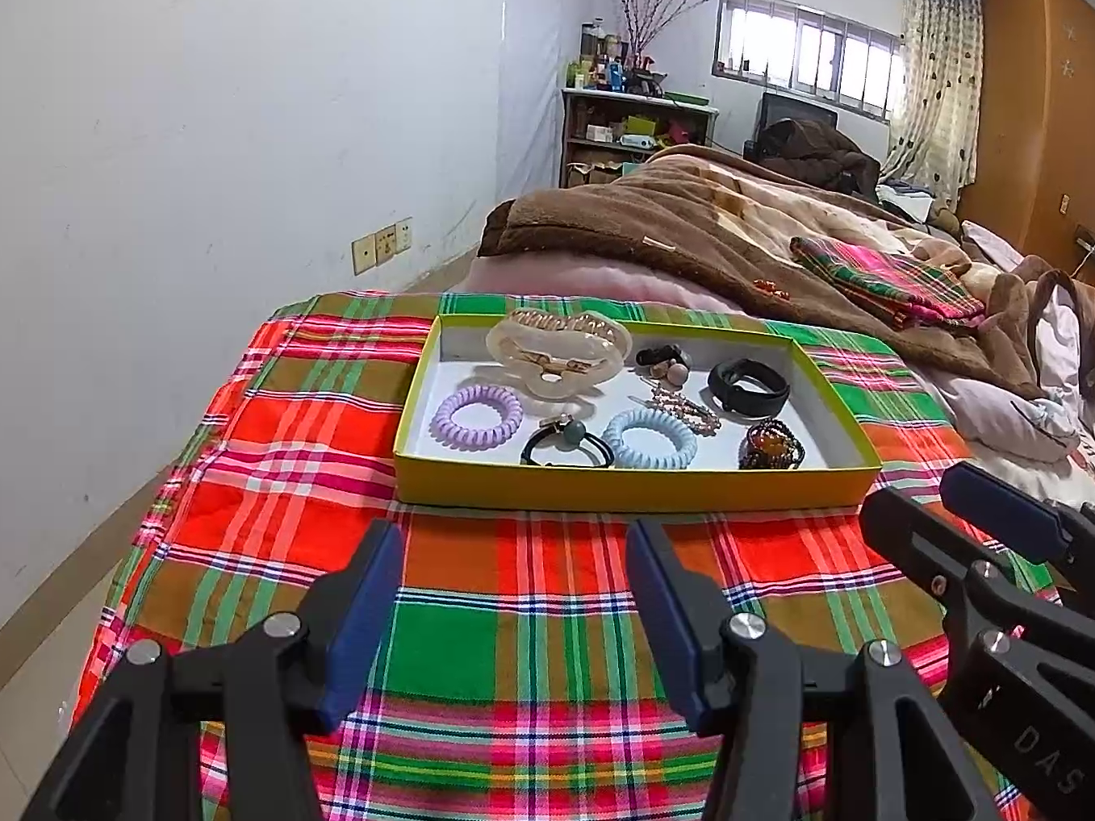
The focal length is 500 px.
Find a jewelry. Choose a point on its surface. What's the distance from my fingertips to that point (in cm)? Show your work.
Where the fingertips would meet: pixel (510, 529), depth ≈ 13.1 cm
Jewelry: pixel (503, 400), depth ≈ 30.9 cm
Ahead = object depth - fingertip depth = 30.9 - 13.1 = 17.8 cm
Right of the fingertips ≈ -0.5 cm
Down from the fingertips ≈ -3.4 cm
Total distance = √(ahead² + right² + down²) = √(17.8² + (-0.5)² + (-3.4)²) = 18.1 cm
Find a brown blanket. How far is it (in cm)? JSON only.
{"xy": [664, 218], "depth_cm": 61.8}
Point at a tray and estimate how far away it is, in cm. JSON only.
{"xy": [848, 477], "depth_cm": 23.0}
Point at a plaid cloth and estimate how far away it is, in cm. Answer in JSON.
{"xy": [516, 749], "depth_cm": 15.0}
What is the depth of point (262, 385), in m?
0.320
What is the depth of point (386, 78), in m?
1.036
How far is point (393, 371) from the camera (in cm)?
33.8
